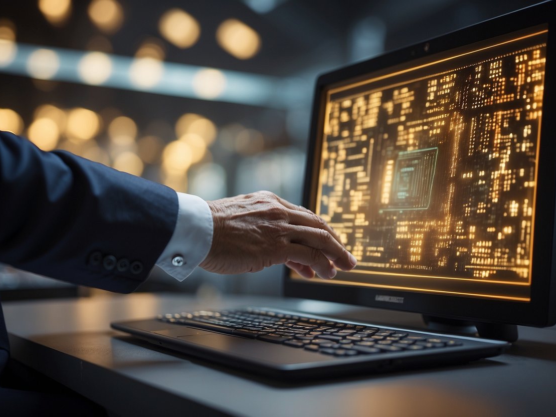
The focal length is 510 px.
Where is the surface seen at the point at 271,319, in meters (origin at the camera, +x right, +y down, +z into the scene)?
(-0.01, 0.15, 0.71)

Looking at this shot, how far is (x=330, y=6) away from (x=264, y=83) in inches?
53.4

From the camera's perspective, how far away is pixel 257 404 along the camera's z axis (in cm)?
37

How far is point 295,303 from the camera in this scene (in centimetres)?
116

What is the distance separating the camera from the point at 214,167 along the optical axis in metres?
5.55

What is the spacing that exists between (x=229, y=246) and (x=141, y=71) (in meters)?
4.44

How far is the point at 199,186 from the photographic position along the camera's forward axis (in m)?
5.66

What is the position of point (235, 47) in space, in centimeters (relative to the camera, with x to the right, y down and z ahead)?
(-35, -132, 418)

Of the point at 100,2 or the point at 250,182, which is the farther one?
the point at 250,182

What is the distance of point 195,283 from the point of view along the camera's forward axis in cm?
502

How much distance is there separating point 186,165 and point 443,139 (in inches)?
204

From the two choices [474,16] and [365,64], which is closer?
[365,64]

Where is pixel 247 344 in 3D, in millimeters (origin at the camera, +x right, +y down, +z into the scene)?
(-32, 140, 526)

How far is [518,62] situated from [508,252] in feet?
0.77

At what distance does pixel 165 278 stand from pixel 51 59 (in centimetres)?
214

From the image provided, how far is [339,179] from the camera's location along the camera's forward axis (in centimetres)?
86

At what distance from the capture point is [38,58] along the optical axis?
173 inches

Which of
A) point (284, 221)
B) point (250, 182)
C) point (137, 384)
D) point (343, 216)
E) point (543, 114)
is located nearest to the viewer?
point (137, 384)

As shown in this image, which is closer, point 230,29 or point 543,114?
point 543,114

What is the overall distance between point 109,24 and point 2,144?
3.70 m

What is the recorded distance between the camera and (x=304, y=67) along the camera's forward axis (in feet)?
14.6

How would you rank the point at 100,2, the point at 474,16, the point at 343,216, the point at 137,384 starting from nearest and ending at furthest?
1. the point at 137,384
2. the point at 343,216
3. the point at 474,16
4. the point at 100,2

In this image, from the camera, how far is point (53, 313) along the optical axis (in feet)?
3.29
